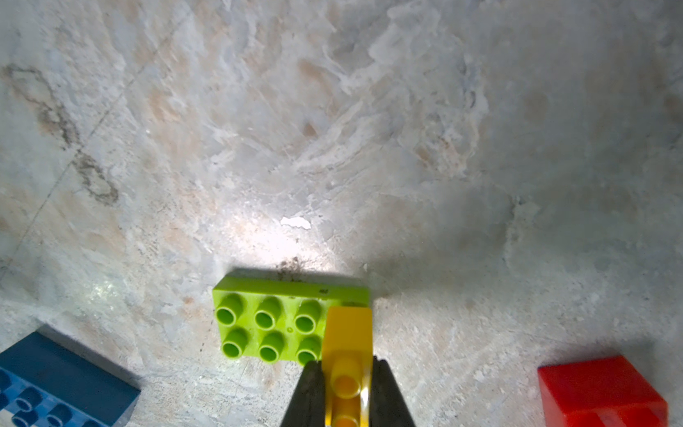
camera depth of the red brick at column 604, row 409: 96 millimeters
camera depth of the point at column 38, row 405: 134 millimeters
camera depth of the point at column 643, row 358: 107 millimeters
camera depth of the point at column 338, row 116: 92 millimeters
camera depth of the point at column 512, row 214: 96 millimeters
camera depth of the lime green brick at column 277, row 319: 107 millimeters
